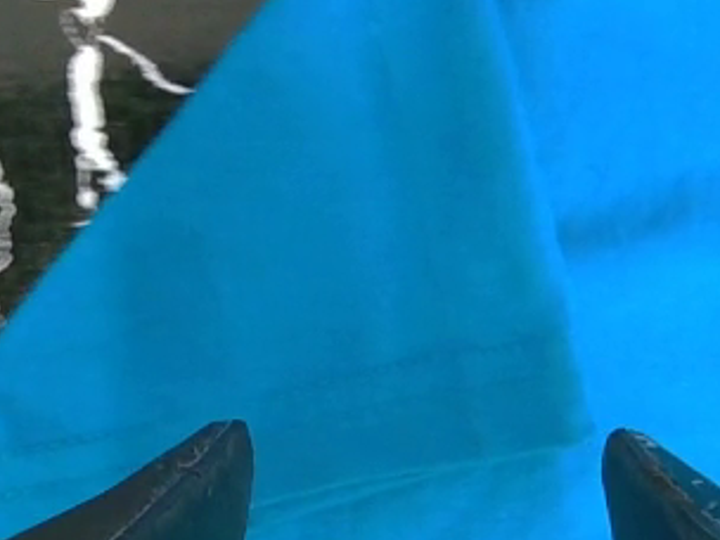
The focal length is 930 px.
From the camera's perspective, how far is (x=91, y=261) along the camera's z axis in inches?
6.34

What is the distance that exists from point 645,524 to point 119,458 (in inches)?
3.49

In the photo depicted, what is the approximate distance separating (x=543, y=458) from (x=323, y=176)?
0.217 ft

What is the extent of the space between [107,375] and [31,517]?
1.06 inches

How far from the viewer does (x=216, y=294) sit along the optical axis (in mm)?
161

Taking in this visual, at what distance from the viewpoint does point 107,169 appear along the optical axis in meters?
0.162

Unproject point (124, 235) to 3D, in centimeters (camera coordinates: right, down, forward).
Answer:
(-3.9, -0.6, 16.1)

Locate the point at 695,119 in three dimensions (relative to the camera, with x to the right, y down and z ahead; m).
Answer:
(0.061, -0.027, 0.165)

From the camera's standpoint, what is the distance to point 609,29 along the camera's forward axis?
0.532 ft

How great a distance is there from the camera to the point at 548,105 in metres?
0.163

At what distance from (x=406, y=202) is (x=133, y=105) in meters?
0.049

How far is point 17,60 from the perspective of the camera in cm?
16.0

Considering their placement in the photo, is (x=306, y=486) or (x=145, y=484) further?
(x=306, y=486)

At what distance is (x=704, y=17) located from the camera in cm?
16.3

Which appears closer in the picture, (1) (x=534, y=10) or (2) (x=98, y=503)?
(2) (x=98, y=503)

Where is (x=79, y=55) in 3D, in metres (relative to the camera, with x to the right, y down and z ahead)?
(-0.046, -0.035, 0.160)

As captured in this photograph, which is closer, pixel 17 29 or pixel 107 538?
pixel 107 538

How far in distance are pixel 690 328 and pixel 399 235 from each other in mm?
59

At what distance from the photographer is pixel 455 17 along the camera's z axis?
6.02 inches

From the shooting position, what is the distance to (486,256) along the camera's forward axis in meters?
0.161
